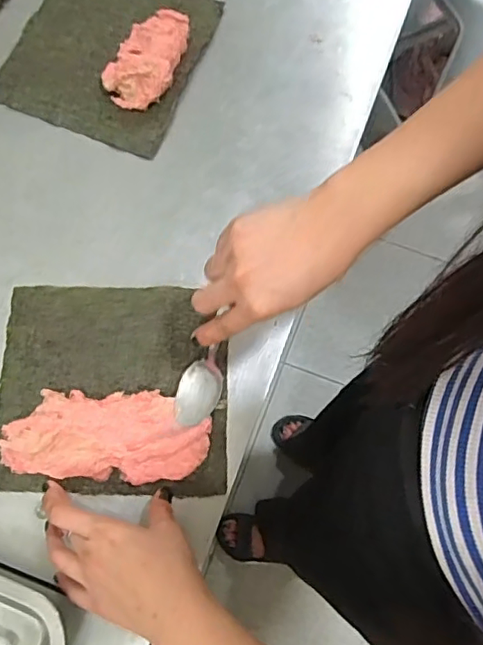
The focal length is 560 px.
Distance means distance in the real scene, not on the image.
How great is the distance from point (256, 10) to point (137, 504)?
516 millimetres

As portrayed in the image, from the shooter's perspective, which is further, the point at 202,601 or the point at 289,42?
the point at 289,42

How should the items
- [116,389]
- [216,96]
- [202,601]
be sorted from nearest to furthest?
[202,601] → [116,389] → [216,96]

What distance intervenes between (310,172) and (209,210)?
0.11 metres

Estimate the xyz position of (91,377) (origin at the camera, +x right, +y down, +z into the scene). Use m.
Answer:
(-0.134, 0.052, 0.471)

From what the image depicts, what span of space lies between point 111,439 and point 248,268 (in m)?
0.18

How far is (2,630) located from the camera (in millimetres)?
393

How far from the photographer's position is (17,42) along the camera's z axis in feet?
1.93

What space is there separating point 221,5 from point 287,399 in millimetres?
851

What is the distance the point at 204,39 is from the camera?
0.60 metres

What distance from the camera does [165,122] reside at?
0.57 meters

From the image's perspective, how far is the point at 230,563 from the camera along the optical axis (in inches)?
44.90

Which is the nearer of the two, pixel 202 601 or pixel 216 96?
pixel 202 601

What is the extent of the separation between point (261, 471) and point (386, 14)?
0.91 metres

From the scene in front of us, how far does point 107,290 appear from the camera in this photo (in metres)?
0.50

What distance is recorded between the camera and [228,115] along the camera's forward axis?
0.58 metres

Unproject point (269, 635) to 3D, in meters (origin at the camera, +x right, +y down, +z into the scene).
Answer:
(0.053, 0.655, 1.084)

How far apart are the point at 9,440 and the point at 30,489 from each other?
0.145 feet

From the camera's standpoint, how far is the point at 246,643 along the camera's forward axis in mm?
309

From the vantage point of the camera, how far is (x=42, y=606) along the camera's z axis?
36.7 centimetres

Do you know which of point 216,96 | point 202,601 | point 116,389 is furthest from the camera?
point 216,96

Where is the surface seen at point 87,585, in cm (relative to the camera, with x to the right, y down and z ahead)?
(-11.1, 18.9, 36.5)
